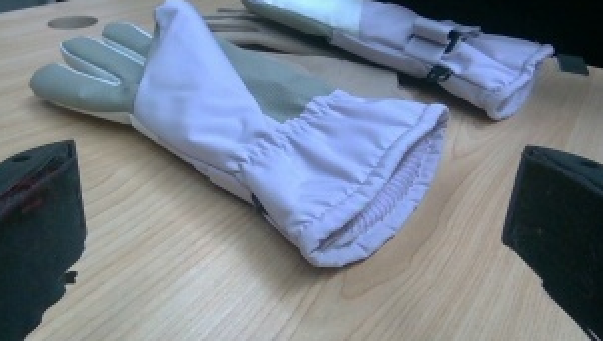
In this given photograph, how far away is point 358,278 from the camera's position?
17.7cm

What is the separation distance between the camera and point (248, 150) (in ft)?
0.64

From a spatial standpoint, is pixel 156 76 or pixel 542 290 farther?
pixel 156 76

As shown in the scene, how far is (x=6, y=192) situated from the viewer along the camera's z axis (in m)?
0.06

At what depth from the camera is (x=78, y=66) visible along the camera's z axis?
0.869ft

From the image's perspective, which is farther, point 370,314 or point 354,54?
point 354,54

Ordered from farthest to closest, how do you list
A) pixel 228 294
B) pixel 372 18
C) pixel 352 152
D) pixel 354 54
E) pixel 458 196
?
pixel 354 54
pixel 372 18
pixel 458 196
pixel 352 152
pixel 228 294

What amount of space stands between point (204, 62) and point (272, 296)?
12.3 cm

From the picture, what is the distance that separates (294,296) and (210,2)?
446 mm

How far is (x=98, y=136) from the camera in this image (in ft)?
0.80

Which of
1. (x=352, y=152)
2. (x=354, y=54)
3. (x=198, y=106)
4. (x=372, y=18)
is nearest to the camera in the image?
(x=352, y=152)

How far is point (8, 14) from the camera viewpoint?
1.387ft

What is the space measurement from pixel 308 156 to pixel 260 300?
6.3cm

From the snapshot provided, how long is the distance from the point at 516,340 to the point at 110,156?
0.20 meters

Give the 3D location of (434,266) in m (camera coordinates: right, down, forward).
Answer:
(0.054, 0.039, 0.187)

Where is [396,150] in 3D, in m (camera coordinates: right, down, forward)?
(0.039, -0.008, 0.184)

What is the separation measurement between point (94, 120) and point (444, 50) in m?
0.24

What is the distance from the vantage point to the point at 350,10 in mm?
347

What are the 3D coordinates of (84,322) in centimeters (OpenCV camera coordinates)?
(-7.5, 5.3, 14.6)

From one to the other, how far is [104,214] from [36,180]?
0.13 m

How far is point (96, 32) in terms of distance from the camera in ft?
1.29

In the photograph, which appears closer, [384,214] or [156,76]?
[384,214]

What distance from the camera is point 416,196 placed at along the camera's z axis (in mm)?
206
